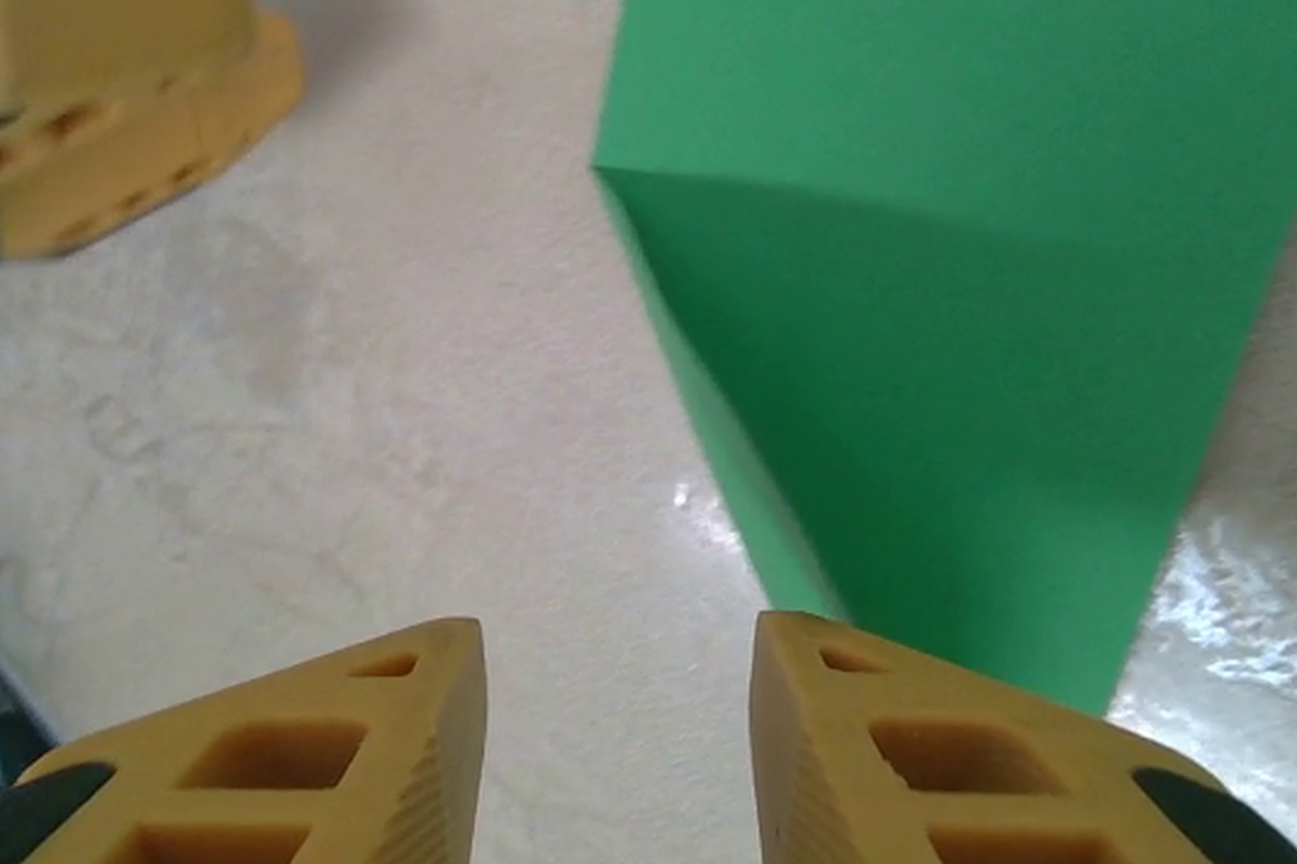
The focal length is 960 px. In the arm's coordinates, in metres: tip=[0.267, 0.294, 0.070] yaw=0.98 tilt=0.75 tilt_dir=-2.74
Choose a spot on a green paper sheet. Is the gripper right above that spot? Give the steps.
Green paper sheet: pixel (996, 15)
Spot straight below the gripper: (867, 522)
Gap right in the picture ~ 0.016 m
Gap up in the picture ~ 0.069 m
Picture right, in the arm's axes = (cos(yaw), sin(yaw)) = (cos(0.98), sin(0.98)) = (0.557, 0.830)
Picture up, in the arm's axes = (-sin(yaw), cos(yaw)) = (-0.830, 0.557)
Move = gap right * picture right + gap up * picture up = 0.016 * (0.557, 0.830) + 0.069 * (-0.830, 0.557) = (-0.048, 0.052) m
Target = tip + move = (0.267, 0.294) + (-0.048, 0.052) = (0.219, 0.346) m
Distance to move = sqrt((-0.048)**2 + 0.052**2) = 0.071 m
Lined up (within 0.02 m)? 0.071 >= 0.02, so no
